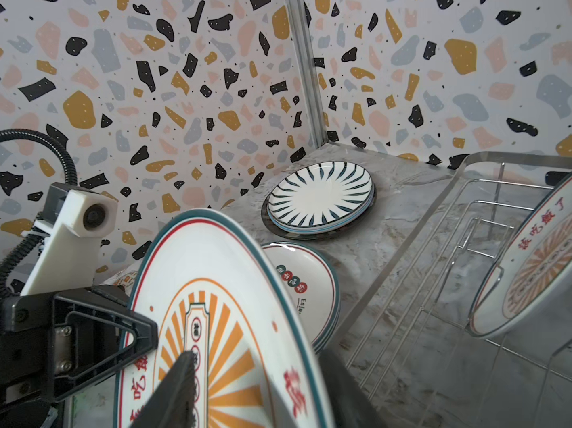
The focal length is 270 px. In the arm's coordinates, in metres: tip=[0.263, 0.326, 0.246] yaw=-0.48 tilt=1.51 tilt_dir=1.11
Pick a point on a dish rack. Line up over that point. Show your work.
Dish rack: pixel (550, 386)
Going straight down, the gripper lands at: (259, 374)
Offset right in the image ≈ 0.204 m
Offset up in the image ≈ 0.076 m (measured parallel to the ground, though from here the point appears below the landing spot)
Image right, in the arm's axes = (cos(yaw), sin(yaw)) = (cos(-0.48), sin(-0.48)) = (0.887, -0.462)
Image up, in the arm's axes = (-sin(yaw), cos(yaw)) = (0.462, 0.887)
Move = offset right × image right + offset up × image up = 0.204 × (0.887, -0.462) + 0.076 × (0.462, 0.887) = (0.216, -0.027) m
New position = tip + move = (0.263, 0.326) + (0.216, -0.027) = (0.479, 0.299) m
Length of the move = √(0.216² + (-0.027)²) = 0.218 m
Already lined up (within 0.02 m)? 0.218 ≥ 0.02, so no
